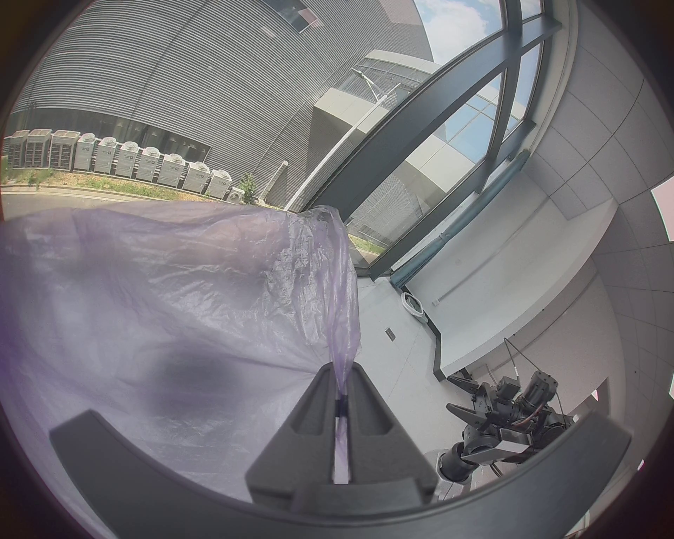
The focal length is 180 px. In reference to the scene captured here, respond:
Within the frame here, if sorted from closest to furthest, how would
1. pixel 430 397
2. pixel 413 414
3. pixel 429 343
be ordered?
1. pixel 413 414
2. pixel 430 397
3. pixel 429 343

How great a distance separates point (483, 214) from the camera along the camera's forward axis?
2313 mm

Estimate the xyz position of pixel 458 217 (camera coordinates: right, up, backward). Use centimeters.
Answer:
(175.5, 75.3, -229.2)

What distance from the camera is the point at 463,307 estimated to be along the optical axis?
2.45m

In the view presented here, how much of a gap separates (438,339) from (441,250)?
1.41m

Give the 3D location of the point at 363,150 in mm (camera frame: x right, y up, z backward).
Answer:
(106, 484, -654)

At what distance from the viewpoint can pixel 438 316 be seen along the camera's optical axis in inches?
106.06

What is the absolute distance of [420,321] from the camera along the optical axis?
257.4 cm

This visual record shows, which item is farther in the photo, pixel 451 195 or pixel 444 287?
pixel 444 287

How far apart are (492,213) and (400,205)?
7.035 feet

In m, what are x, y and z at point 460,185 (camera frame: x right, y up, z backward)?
(1.327, 0.913, -1.631)

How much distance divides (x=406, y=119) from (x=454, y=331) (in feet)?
8.96

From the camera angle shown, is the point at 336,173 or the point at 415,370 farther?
the point at 415,370

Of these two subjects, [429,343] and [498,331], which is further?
[429,343]

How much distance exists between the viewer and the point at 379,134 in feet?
2.02

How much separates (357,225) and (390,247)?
0.91m

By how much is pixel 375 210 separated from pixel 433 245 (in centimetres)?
170.2

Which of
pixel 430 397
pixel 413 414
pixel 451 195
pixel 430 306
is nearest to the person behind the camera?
pixel 413 414

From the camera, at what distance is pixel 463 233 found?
2.50 m

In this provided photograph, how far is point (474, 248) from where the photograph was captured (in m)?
2.41

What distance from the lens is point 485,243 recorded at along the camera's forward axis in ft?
7.60

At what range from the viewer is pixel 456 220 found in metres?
2.29

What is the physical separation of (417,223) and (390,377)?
1543 millimetres
